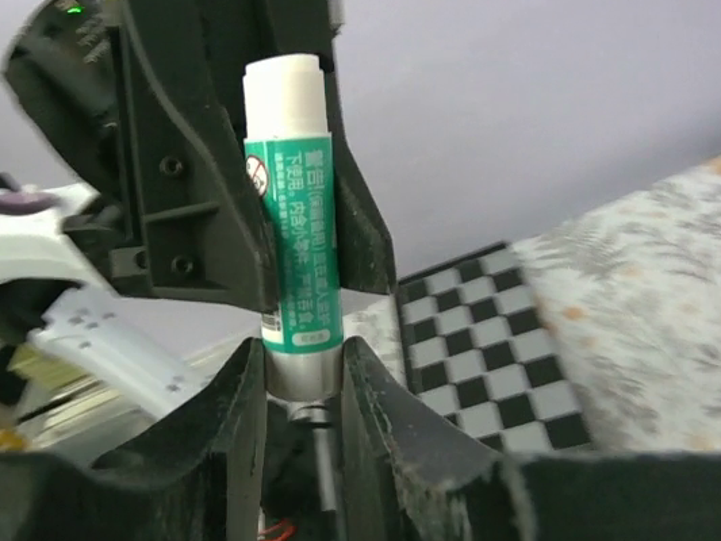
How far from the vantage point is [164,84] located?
0.152 meters

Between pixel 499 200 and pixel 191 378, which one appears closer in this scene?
pixel 191 378

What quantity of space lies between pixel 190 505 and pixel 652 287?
695 millimetres

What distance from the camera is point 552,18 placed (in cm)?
68.4

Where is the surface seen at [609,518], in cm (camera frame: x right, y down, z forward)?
(1.3, 1.3, 3.2)

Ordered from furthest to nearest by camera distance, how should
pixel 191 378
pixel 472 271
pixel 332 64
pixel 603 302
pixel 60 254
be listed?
1. pixel 472 271
2. pixel 603 302
3. pixel 191 378
4. pixel 60 254
5. pixel 332 64

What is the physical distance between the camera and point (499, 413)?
1.881ft

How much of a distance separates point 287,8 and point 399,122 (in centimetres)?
56.7

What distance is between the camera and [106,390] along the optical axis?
0.900m

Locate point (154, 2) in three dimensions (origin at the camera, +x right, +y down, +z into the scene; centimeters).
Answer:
(-5.9, -7.7, 16.2)

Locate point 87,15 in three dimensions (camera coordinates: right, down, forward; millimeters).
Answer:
(-117, -109, 240)

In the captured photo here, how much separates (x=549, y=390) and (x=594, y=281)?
0.597 ft

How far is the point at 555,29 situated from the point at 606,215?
0.778 feet

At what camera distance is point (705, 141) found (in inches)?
31.88

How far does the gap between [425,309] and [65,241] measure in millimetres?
465

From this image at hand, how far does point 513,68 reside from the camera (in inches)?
28.03

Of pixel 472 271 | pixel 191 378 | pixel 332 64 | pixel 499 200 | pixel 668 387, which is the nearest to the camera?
pixel 332 64

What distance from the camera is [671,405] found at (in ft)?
1.816

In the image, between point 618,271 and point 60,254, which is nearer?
point 60,254

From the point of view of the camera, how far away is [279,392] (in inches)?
5.40

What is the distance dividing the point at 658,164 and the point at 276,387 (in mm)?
817

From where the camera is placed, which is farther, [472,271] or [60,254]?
[472,271]

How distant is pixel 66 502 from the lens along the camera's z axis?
31 millimetres
